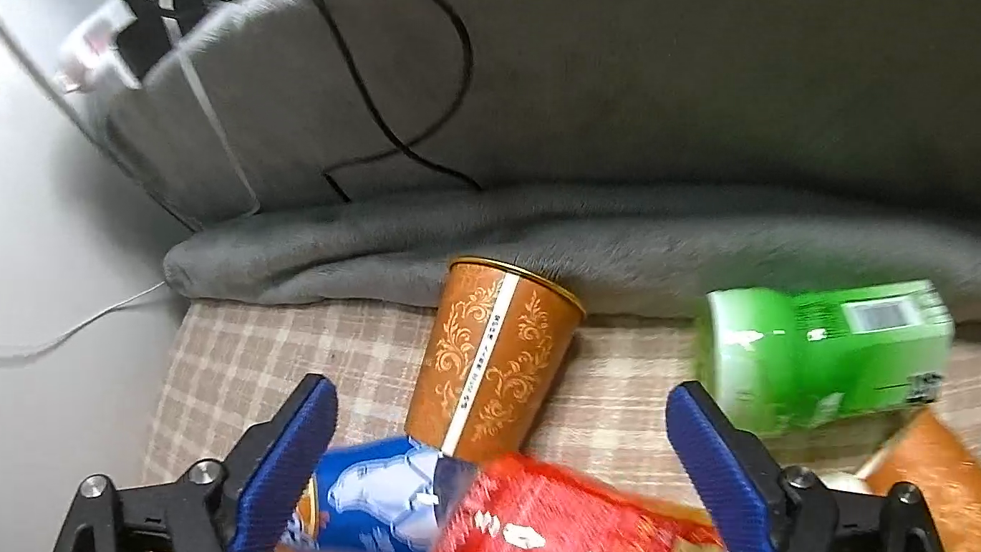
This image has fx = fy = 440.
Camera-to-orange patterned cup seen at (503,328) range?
approx. 18.1 centimeters

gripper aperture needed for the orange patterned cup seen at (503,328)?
approx. 5.8 centimeters

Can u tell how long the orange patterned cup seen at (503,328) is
approx. 8.5 centimeters

